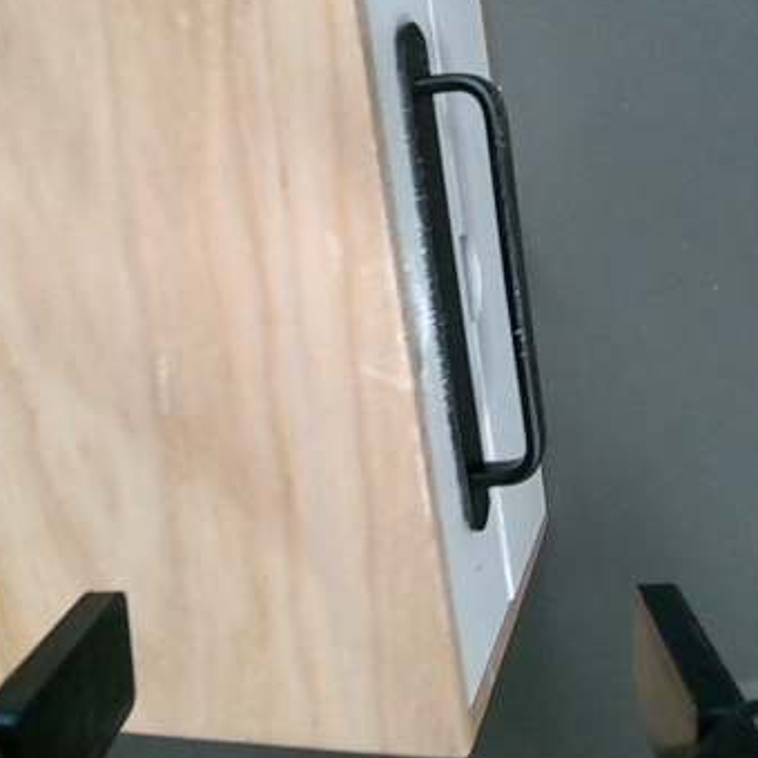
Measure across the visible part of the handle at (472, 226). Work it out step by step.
Physical size ~ 16.7 cm
Edge pixels: (451, 73), (508, 484)
Size in the image = sqrt((508 - 451)**2 + (484 - 73)**2) = 415 px
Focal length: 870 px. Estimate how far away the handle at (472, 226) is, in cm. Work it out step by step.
Depth = focal length * physical size / size in the image = 870 * 16.7 / 415 = 35.0 cm
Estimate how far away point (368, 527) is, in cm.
32.4
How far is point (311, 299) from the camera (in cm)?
30.5
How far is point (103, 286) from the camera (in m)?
0.328
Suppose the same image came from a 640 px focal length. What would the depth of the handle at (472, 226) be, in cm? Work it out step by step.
Depth = focal length * physical size / size in the image = 640 * 16.7 / 415 = 25.8 cm
